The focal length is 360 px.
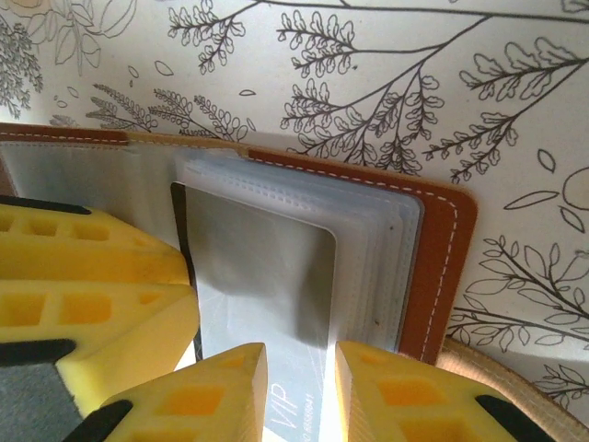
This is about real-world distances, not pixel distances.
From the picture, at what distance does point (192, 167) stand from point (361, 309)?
57 millimetres

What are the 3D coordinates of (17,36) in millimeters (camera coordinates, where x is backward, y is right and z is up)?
(-129, -102, 67)

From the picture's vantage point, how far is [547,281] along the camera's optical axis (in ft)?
0.250

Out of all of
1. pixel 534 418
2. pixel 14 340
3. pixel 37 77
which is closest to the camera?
pixel 14 340

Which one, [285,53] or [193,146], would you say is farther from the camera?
[193,146]

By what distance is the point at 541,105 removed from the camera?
0.065 meters

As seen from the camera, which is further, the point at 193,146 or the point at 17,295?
the point at 193,146

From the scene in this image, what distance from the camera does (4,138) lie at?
109mm

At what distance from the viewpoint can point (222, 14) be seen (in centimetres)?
8.7

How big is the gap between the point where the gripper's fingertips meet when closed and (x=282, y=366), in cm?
1.6

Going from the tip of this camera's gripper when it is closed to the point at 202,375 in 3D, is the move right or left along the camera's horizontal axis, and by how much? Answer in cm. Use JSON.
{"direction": "left", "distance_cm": 2.0}

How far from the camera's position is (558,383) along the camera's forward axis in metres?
0.084

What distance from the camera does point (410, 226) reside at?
8.0 centimetres

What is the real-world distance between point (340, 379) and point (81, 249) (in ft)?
0.252

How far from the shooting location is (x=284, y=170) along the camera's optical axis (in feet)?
0.301

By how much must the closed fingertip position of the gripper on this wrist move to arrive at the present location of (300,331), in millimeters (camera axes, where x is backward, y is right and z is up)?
(-3, 0, 6)

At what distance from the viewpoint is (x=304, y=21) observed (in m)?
0.079

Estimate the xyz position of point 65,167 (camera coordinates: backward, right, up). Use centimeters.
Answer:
(-11.2, -7.3, 1.7)

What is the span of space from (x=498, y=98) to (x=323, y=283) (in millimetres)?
53

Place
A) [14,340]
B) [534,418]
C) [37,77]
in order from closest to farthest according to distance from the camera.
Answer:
[14,340]
[534,418]
[37,77]

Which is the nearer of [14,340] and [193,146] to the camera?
[14,340]

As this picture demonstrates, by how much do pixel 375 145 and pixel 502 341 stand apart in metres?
0.057

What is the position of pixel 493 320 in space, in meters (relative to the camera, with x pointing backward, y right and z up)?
(-0.086, 0.047, -0.024)

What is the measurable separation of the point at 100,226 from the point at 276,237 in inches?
2.36

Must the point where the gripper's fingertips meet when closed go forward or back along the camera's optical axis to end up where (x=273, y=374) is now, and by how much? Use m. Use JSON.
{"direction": "forward", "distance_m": 0.017}

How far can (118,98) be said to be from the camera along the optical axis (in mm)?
117

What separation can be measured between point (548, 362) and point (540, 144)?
0.171 ft
